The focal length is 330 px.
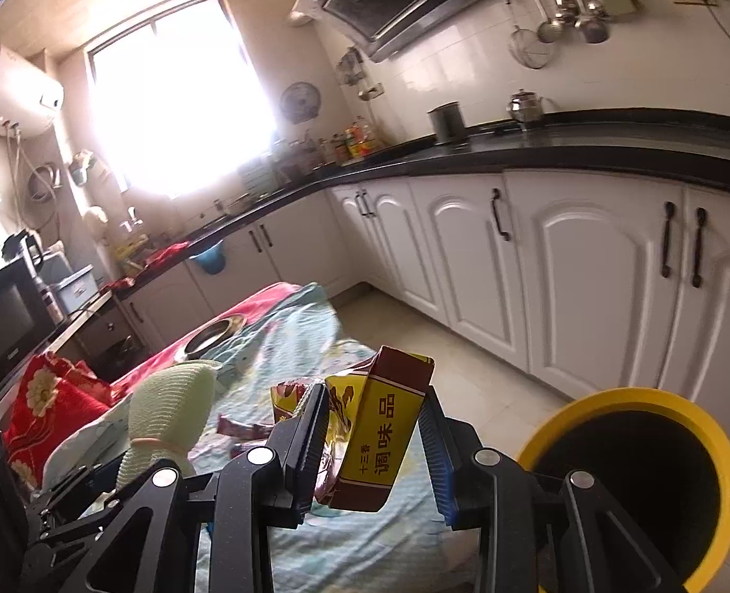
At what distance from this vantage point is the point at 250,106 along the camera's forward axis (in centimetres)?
189.4

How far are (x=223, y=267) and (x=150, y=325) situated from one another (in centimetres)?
53.7

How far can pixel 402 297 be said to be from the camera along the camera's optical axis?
59.66 inches

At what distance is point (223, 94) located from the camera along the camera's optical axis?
180.4 centimetres

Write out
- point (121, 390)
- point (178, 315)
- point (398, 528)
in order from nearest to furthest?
point (398, 528)
point (121, 390)
point (178, 315)

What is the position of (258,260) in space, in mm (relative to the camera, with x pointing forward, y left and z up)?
(1648, 562, 194)

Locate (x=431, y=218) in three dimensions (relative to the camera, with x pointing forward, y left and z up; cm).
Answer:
(96.9, -20.5, 24.1)

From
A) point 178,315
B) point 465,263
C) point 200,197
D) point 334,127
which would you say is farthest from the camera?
point 334,127

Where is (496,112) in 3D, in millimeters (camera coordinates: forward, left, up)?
(1115, -537, 776)

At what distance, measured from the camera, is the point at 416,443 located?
11.45 inches

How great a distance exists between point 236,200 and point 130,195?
0.809 metres

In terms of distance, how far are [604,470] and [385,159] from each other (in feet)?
4.115

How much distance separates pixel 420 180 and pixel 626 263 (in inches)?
24.83

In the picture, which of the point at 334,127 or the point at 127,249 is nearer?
the point at 127,249

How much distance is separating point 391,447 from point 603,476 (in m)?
0.427

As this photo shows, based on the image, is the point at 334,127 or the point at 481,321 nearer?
the point at 481,321

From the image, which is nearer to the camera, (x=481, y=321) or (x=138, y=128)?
(x=481, y=321)

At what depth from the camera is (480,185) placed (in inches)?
27.69

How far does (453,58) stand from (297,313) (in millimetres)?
1301

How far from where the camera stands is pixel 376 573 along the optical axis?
0.595 ft

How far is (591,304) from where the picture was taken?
0.555 meters

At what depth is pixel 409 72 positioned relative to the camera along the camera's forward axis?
55.30 inches

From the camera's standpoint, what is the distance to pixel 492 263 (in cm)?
80.9
